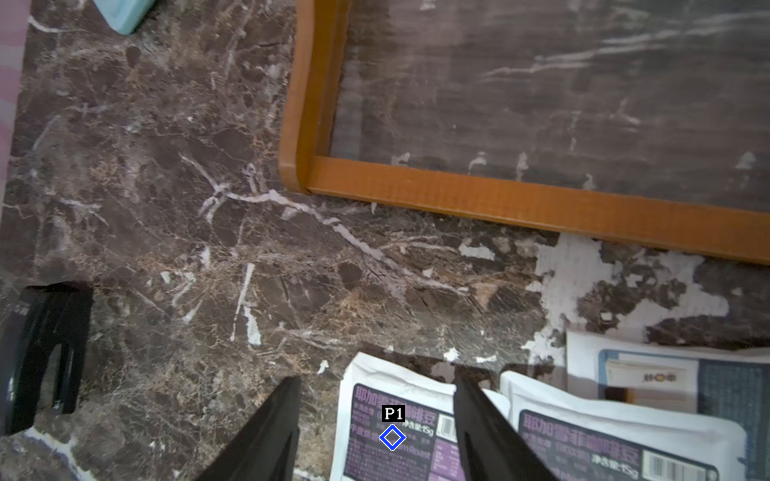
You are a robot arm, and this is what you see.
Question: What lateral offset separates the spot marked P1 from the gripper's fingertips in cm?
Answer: right 0.9 cm

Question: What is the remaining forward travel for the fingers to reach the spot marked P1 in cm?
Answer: roughly 3.1 cm

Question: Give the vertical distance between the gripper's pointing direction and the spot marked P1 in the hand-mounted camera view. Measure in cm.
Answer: down 8.3 cm

